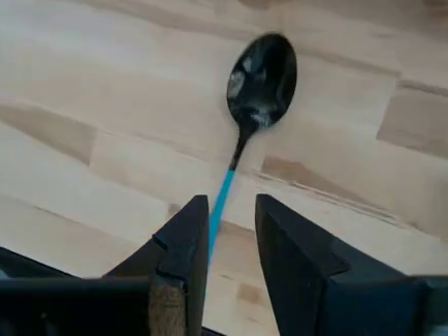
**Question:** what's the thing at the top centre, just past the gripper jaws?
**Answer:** It's a spoon.

**Question:** What's the approach-axis offset to the spoon near (261,71) from the fingertips (centimeters)?
**Answer:** 11.7

**Question:** Tell me how to nudge the arm so it's aiming right at the spoon near (261,71). Report lengths in centimeters. Count right and up as positive.
**Answer:** +2.5, +2.8

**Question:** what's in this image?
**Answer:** A wrist camera view of a dark gripper over a light wooden surface, with a black spoon with a turquoise handle lying between and beyond the jaws.

